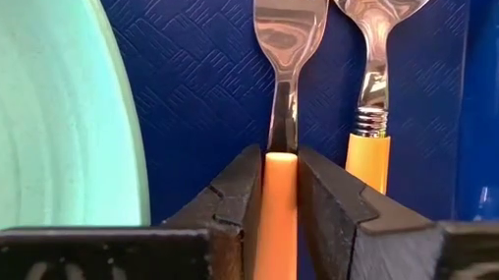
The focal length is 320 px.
> Pushing the plate at (37,160) rightward: does that bring it nearer the image centre?
yes
> Would the part of the plate at (37,160) be in the half of this photo touching the neighbouring image if the neighbour went on the left?
yes
